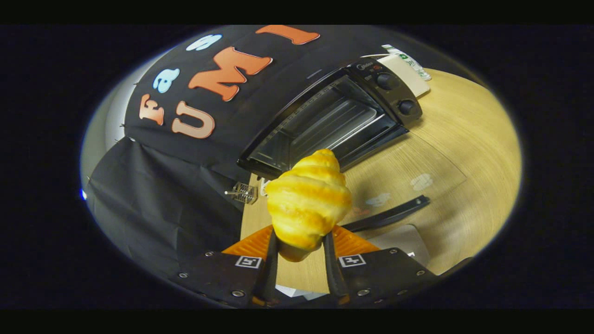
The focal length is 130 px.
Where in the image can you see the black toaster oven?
(325, 120)

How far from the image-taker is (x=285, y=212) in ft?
0.34

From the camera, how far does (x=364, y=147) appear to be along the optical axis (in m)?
0.22

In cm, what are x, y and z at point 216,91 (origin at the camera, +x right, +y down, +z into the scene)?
(-38.9, -45.9, 49.5)

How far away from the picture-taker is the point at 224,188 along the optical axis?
94.6cm

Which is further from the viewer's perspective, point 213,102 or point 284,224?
point 213,102

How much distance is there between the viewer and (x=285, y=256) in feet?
0.36

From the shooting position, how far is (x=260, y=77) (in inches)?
19.34

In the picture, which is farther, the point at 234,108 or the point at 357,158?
the point at 234,108

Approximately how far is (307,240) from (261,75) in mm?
704

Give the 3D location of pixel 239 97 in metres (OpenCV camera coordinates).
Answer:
(-0.256, -0.424, 0.565)

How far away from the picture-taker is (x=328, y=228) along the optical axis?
0.10 m

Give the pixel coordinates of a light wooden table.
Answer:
(468, 139)

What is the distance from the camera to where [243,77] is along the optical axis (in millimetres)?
476

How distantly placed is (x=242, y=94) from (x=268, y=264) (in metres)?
0.73

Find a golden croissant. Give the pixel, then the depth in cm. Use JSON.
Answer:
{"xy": [309, 199], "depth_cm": 10.0}

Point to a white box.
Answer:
(408, 69)

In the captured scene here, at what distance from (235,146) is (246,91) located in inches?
15.68

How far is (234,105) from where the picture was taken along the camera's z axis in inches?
23.50

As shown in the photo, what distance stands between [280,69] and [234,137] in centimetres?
52.3

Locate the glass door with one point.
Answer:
[417,171]
